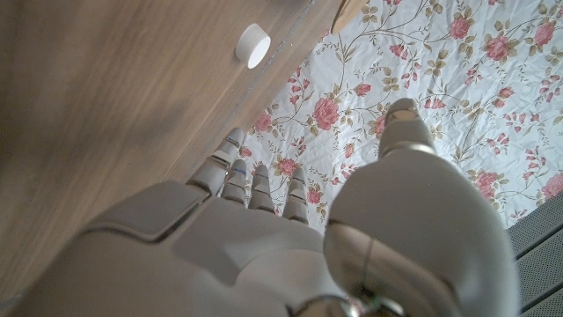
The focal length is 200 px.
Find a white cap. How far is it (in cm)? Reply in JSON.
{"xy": [252, 45], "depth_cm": 19.7}
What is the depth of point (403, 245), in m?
0.042
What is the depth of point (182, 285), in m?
0.045
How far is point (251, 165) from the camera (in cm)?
64.5
